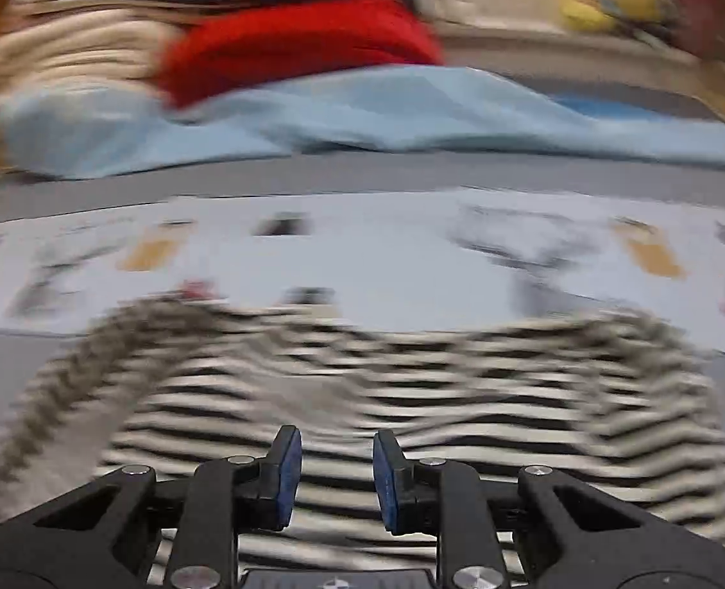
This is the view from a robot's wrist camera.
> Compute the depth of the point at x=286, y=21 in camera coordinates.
About 79.4 centimeters
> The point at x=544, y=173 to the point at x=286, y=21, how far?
About 54.3 centimeters
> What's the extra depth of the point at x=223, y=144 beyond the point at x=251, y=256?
About 29.8 centimeters
